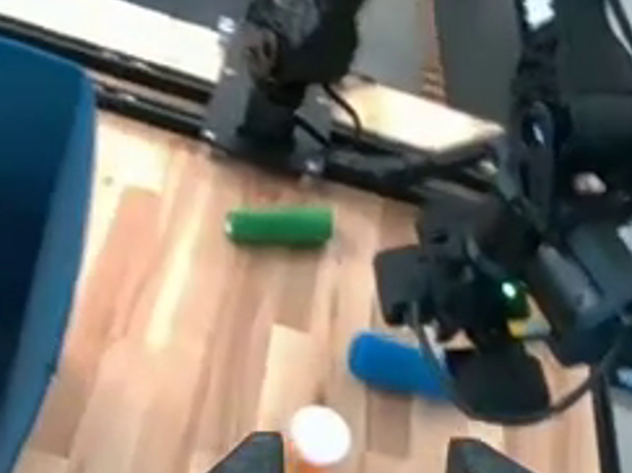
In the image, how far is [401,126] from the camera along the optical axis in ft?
3.267

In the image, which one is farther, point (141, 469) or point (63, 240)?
point (141, 469)

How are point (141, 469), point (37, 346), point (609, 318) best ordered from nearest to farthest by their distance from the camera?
point (37, 346)
point (609, 318)
point (141, 469)

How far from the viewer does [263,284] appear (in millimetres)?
781

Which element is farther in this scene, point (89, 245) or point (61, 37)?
point (61, 37)

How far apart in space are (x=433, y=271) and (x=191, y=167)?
34.4 centimetres

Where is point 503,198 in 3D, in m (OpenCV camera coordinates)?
(0.120, -0.023, 0.549)

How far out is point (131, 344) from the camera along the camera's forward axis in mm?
694

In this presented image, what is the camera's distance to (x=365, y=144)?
3.073ft

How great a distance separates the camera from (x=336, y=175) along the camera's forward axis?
90.9cm

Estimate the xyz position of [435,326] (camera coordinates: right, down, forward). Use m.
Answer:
(0.084, 0.064, 0.596)

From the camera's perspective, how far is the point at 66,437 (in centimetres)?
61.9

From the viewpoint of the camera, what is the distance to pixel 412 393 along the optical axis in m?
0.748

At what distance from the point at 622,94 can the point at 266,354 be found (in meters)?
0.365

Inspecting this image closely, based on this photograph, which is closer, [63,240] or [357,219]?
[63,240]

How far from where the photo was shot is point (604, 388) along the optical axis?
2.732 ft

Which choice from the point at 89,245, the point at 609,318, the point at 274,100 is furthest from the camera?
the point at 274,100

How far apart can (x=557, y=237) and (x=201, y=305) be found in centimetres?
34.0

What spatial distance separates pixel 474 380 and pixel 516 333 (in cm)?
6.4

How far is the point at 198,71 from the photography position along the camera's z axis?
0.943 metres

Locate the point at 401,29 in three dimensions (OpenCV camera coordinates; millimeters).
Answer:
(289, -692, 2968)

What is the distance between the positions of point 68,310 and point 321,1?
45.6 centimetres

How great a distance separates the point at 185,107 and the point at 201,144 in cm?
4.6
